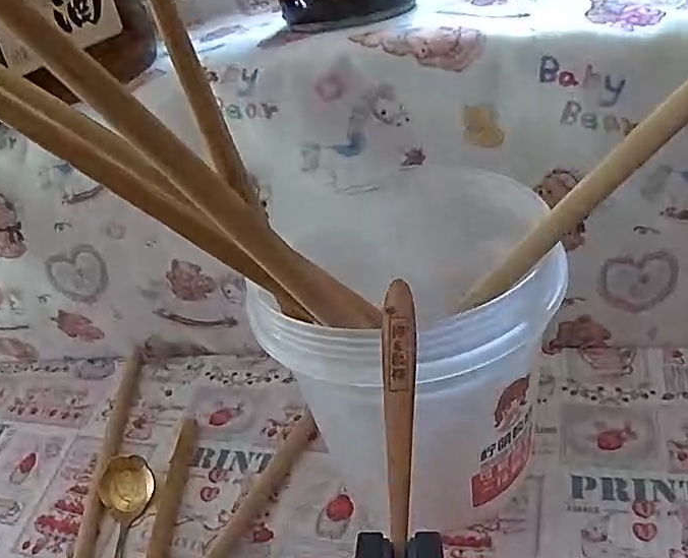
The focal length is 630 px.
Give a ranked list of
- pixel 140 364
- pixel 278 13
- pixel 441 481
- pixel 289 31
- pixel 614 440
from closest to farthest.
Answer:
pixel 441 481 < pixel 614 440 < pixel 289 31 < pixel 278 13 < pixel 140 364

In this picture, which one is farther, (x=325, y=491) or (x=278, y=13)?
(x=278, y=13)

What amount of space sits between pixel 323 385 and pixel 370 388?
0.016 m

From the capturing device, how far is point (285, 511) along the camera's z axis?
0.770 feet

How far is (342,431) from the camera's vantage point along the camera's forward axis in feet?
0.630

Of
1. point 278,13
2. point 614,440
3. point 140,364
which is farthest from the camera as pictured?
point 140,364

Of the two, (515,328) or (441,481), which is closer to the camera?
(515,328)

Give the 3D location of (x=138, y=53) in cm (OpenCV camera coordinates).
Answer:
(-9.5, -10.7, 26.7)

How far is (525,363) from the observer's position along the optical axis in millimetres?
176

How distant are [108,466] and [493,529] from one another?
17.0 centimetres

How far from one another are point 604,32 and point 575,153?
0.157 ft

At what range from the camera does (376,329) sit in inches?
6.34

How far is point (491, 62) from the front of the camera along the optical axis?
0.680 feet

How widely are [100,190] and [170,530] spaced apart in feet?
0.508

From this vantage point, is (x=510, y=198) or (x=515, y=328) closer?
(x=515, y=328)

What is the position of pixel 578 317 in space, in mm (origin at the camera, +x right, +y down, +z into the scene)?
(105, 15, 267)

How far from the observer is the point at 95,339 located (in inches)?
12.88

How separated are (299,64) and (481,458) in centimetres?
15.6

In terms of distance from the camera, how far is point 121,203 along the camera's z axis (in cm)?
27.6

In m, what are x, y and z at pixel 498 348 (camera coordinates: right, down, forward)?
(0.041, 0.018, 0.161)

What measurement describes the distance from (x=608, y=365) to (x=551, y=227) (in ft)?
0.438

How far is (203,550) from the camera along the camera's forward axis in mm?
227

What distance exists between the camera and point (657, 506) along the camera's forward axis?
0.653 ft
